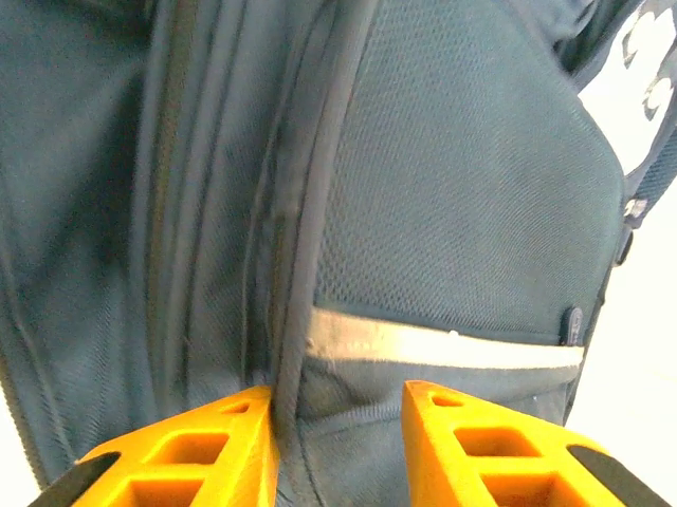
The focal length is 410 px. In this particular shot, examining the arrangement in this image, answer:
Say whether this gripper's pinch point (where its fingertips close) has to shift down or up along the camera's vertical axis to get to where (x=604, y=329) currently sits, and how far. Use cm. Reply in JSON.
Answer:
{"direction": "down", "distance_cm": 5.6}

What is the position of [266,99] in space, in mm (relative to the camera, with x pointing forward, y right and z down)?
(91, -15, -33)

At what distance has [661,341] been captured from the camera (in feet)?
2.02

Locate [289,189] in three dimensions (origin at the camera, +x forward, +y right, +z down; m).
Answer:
(0.085, -0.009, -0.013)

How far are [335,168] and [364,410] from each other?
5.8cm

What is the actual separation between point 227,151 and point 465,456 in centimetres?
7.5

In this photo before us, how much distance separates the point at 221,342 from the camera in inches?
4.05

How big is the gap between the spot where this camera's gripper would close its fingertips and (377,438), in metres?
0.02

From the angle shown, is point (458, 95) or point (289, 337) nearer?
point (289, 337)

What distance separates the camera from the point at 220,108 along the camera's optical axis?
8.9 centimetres

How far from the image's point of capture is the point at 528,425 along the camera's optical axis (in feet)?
0.23

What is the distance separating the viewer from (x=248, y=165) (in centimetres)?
9.4

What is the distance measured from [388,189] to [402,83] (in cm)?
2.4

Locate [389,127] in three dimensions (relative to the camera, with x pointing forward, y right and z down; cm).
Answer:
(9.2, 1.2, -2.8)

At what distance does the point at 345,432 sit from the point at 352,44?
84 millimetres

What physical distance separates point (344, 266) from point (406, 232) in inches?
0.93

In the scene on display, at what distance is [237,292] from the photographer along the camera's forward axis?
0.329ft

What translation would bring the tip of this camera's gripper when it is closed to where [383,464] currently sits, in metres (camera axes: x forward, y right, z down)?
(0.013, 0.012, 0.021)

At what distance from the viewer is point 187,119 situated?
9.1 cm

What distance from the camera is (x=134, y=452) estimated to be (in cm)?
6.4

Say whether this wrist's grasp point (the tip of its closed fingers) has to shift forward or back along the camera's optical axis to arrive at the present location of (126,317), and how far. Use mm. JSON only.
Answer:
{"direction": "forward", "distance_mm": 26}

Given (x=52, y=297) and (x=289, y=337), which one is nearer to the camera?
(x=289, y=337)

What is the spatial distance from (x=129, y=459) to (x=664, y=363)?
2.594ft

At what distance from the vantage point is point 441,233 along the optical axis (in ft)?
0.38
